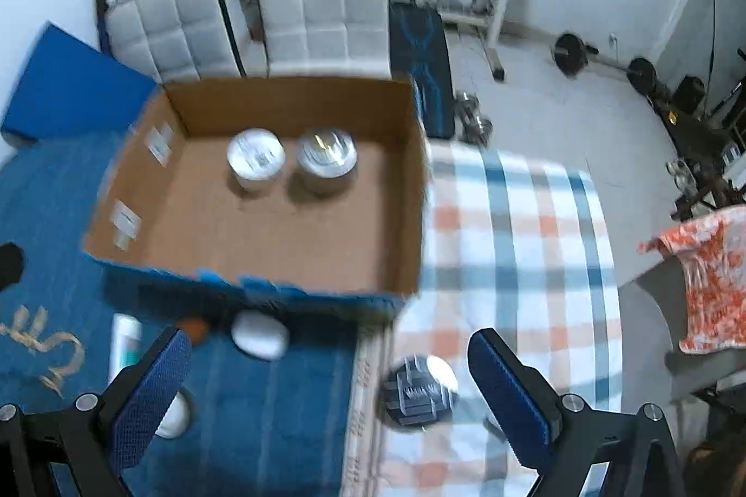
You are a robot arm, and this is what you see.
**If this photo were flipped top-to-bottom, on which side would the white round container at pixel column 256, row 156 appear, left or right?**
left

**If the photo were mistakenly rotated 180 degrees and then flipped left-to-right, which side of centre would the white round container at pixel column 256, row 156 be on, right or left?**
left

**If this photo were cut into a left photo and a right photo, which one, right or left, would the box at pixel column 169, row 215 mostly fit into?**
left

